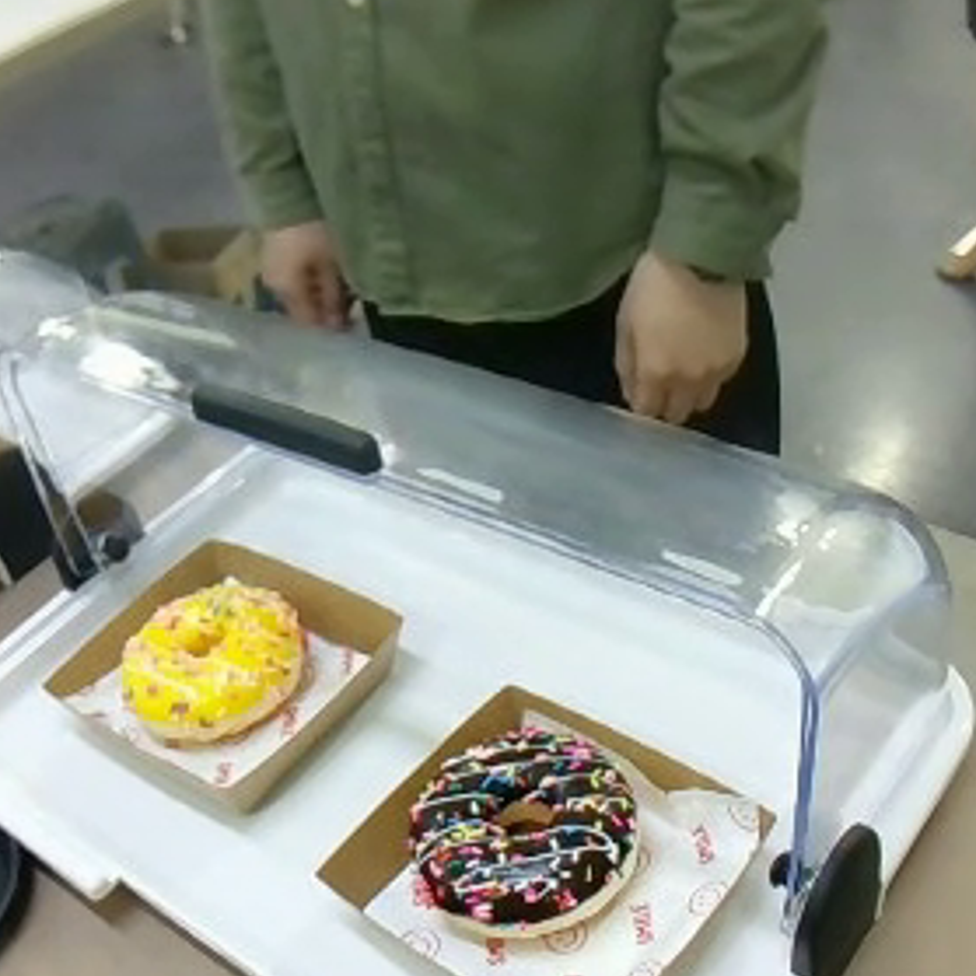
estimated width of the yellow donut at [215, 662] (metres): 0.091
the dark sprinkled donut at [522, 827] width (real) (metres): 0.090
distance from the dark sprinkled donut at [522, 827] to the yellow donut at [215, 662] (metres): 0.187
